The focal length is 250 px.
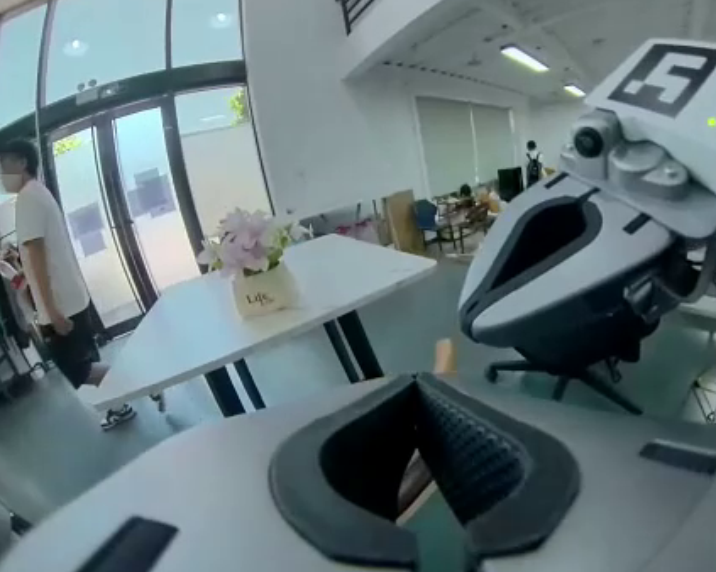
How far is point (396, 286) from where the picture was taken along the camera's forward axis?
0.49 metres

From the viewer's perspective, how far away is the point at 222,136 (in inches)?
100.86

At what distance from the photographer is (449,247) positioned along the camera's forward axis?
140.35 inches

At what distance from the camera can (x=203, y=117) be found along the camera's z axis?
2407 mm

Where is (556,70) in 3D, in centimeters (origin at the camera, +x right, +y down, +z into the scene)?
(322.0, -366.5, 254.9)

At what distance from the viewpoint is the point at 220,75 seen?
7.416ft

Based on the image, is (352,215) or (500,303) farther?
(352,215)

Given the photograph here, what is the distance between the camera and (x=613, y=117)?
70mm

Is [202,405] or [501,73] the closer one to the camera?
[202,405]

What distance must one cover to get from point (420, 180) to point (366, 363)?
11.630ft

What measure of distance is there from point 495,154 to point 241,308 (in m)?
5.61

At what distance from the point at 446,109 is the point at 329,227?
2979mm

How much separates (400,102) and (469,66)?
138.7 cm

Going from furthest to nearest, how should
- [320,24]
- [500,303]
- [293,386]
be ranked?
[320,24] > [293,386] > [500,303]

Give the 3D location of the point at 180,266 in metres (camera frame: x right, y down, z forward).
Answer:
(-2.097, -0.179, 2.804)

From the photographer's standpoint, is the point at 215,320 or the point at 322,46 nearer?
the point at 215,320

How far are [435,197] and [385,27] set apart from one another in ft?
8.56

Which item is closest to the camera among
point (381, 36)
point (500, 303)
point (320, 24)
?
point (500, 303)

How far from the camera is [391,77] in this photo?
2.88 meters

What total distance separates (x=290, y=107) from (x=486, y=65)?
10.231 feet

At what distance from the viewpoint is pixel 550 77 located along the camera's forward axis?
284.5 centimetres

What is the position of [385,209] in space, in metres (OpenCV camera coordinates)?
(0.326, -0.977, 3.116)

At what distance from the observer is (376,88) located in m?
2.86
